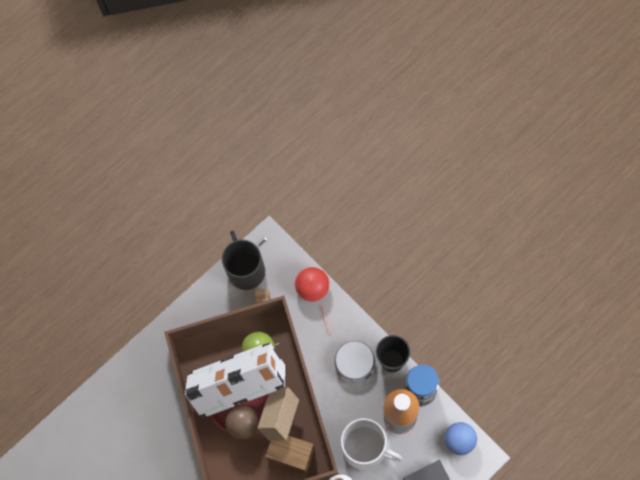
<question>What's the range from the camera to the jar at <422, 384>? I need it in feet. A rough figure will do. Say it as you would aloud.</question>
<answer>Eight feet.</answer>
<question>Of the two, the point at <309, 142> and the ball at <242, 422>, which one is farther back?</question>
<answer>The point at <309, 142>.</answer>
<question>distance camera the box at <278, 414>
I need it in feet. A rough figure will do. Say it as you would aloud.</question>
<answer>Eight feet.</answer>
